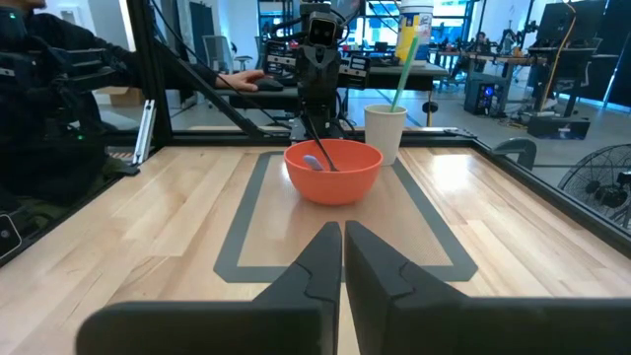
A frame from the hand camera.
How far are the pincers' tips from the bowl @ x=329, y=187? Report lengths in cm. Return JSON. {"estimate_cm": 32.8}
